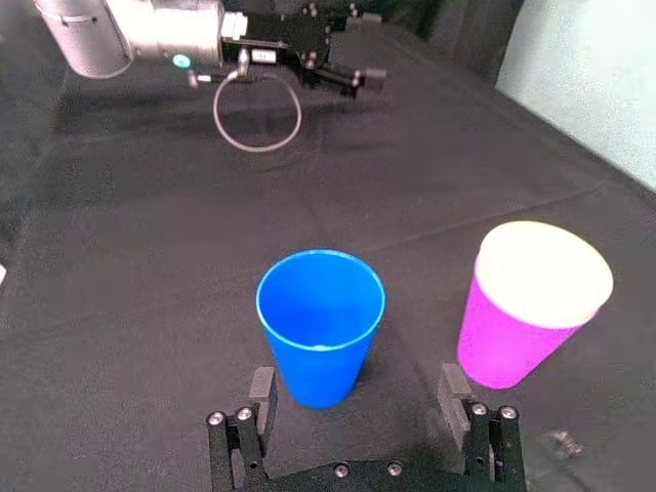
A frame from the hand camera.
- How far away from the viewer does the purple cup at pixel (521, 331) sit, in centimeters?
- 20.0 cm
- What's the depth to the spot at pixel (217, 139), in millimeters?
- 467 mm
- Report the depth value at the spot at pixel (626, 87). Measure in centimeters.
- 67.8 cm
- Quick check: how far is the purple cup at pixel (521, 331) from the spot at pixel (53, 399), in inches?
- 10.7 in
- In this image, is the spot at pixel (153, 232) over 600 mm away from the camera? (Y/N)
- N
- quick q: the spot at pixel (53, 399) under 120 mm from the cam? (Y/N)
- N
